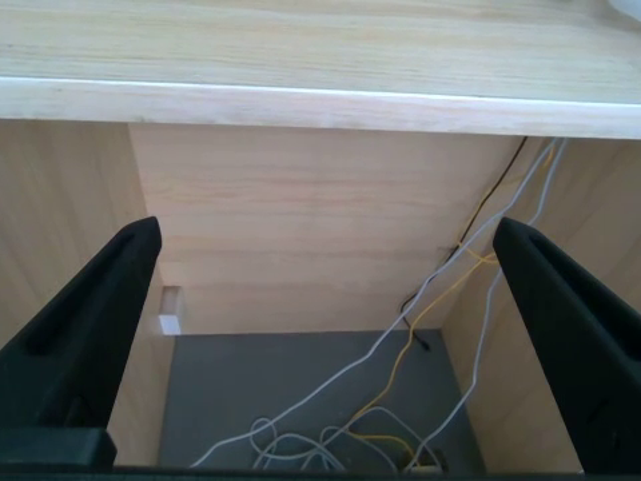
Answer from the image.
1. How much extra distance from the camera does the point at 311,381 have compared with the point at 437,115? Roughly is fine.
83cm.
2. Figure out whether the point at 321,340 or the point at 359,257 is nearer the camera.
The point at 359,257.
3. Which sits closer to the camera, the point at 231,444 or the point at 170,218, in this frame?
The point at 170,218.
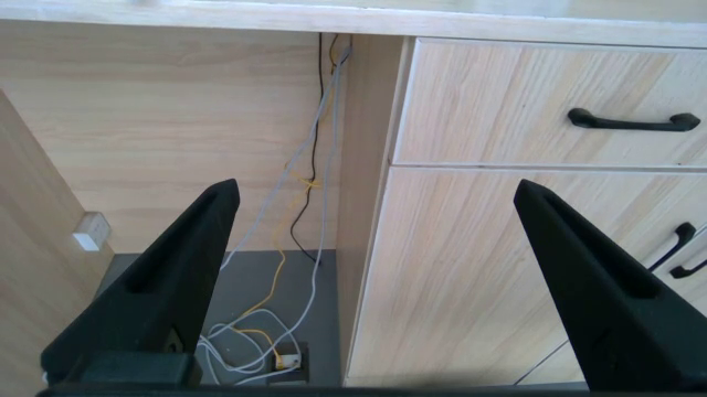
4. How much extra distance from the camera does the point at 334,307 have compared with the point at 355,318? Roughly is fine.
48cm.
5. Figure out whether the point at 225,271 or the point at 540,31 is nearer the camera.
The point at 540,31.
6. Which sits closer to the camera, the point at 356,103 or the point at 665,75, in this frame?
The point at 665,75.
